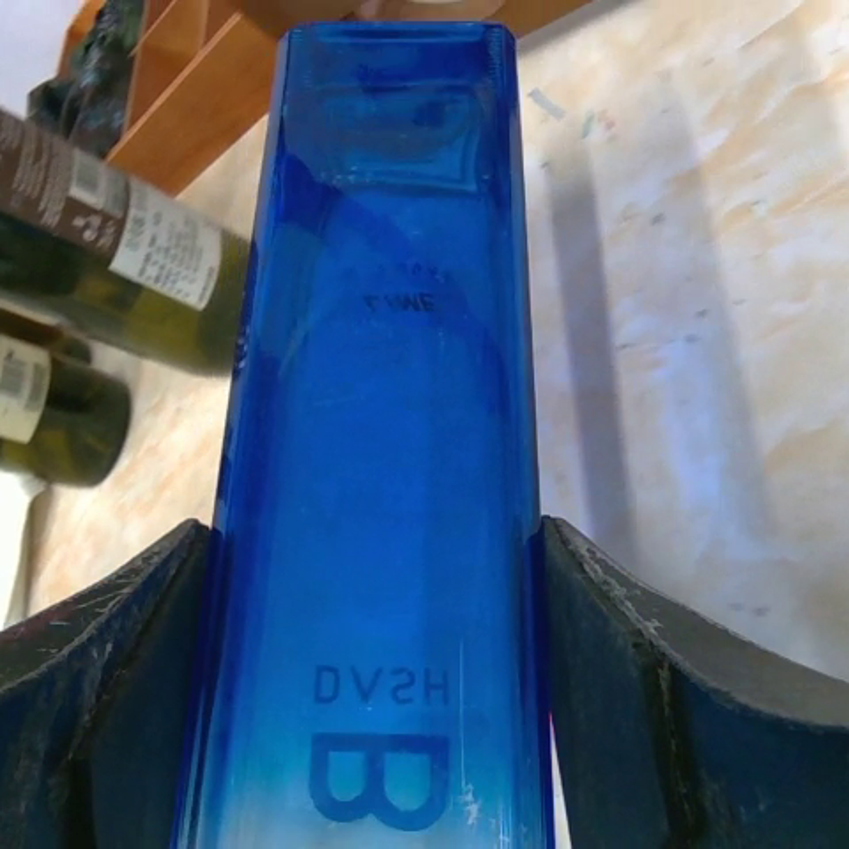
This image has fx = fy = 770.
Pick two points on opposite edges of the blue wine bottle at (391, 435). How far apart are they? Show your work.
Real size ≈ 5.6 cm
Opposite edges: (227, 435), (535, 435)
Size in pixels = 535 − 227 = 308 px
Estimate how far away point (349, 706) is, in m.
0.12
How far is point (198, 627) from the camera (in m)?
0.12
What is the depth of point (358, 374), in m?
0.14
